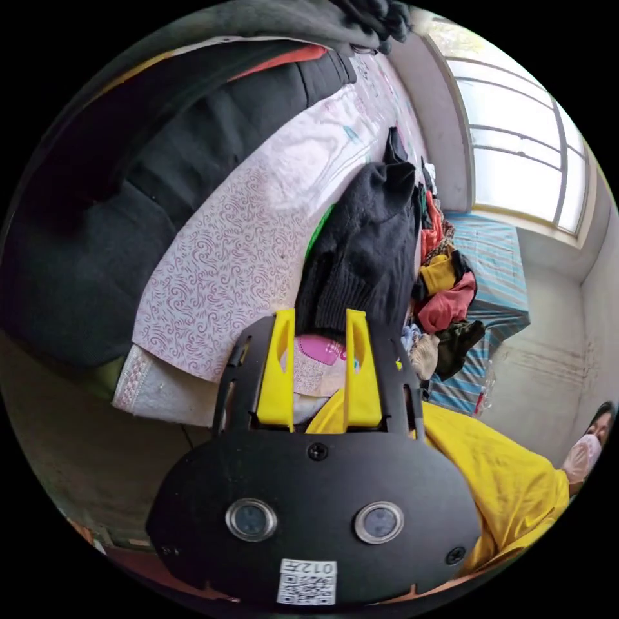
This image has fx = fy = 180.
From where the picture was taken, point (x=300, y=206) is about 17.2 centimetres away.
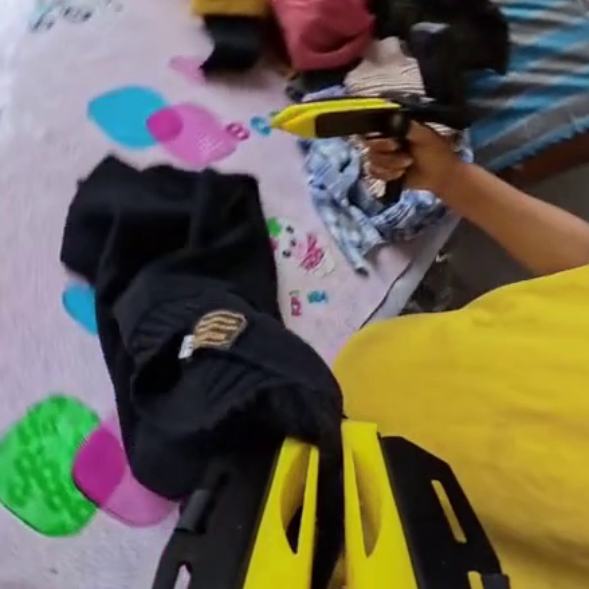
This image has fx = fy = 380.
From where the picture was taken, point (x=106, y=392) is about 36.6 centimetres away.
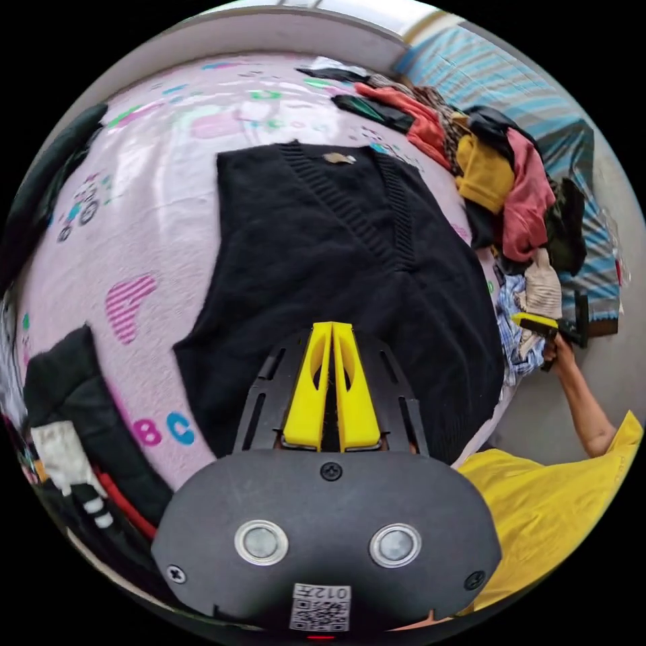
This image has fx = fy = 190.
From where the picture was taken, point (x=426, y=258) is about 28.2 centimetres away.
